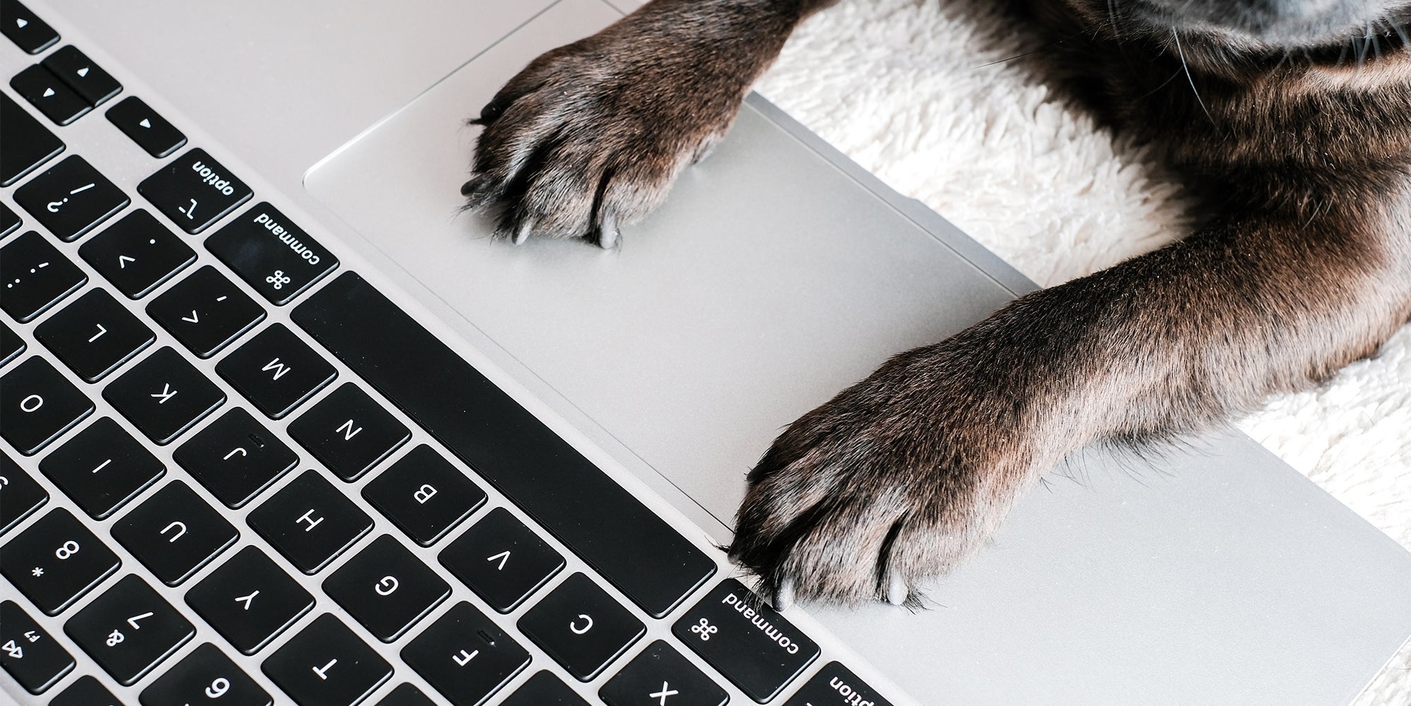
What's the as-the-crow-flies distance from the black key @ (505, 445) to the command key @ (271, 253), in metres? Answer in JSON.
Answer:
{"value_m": 0.06}
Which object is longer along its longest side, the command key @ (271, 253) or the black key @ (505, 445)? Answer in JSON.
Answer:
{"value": "black key"}
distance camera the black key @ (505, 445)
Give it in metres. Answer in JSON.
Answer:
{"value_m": 0.36}
